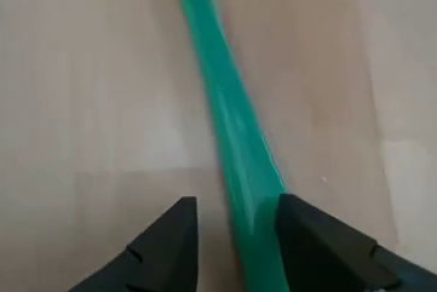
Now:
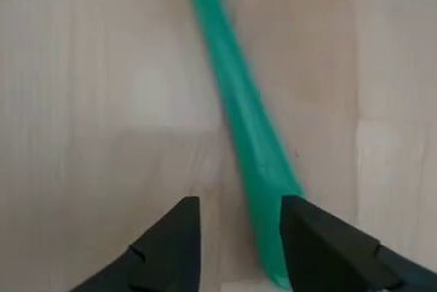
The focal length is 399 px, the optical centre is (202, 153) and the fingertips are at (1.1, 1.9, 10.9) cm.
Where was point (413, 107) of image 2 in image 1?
[435, 119]
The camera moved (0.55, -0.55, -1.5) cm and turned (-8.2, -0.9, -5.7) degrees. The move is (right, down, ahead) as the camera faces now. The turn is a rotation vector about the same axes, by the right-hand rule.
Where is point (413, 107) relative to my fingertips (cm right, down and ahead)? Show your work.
Same point in image 1: (435, 119)
Lens distortion: small
With the camera's turn undone = (435, 119) rotated by (8.2, 0.9, 5.7) degrees = (453, 84)
Parallax in x = 453 - 413 = 40 px
Pixels from centre = 453 - 202 = 251 px
Depth = (focal length * move right - pixels from centre * move ahead) / parallax = (399 * 0.55 - 251 * (-1.5)) / 40 = (219.45 - (-376.5)) / 40 = 595.95 / 40 = 14.9 cm
Right of the camera = (x - centre x) * depth / focal length = (413 - 202) * 14.9 / 399 = 7.9 cm
Down from the camera = (y - centre y) * depth / focal length = (107 - 153) * 14.9 / 399 = -1.7 cm
Offset = (right, down, depth) - fingertips = (7.9, -1.7, 14.9) - (1.1, 1.9, 10.9) = (6.8, -3.6, 4.0) cm
If I closed now, would that point be between the fingertips? no
